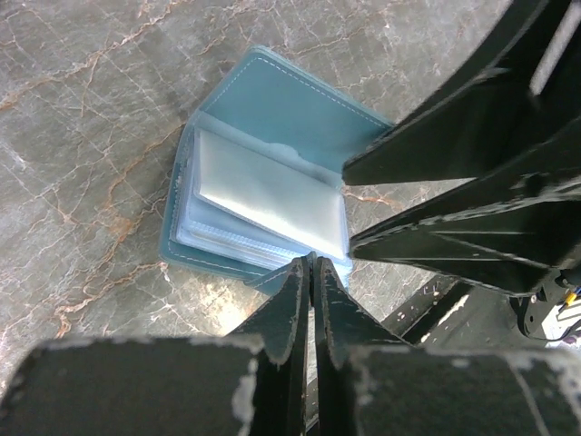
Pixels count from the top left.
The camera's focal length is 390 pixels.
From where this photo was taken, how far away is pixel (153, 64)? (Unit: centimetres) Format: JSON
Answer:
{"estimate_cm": 20.9}
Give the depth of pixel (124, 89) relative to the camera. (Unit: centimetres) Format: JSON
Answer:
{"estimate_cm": 20.2}
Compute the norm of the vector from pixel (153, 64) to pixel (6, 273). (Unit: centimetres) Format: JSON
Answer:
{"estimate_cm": 12.0}
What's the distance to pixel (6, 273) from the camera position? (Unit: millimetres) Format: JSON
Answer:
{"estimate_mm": 175}
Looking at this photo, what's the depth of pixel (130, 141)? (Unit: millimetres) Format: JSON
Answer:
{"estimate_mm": 202}
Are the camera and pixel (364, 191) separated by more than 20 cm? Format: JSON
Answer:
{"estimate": true}
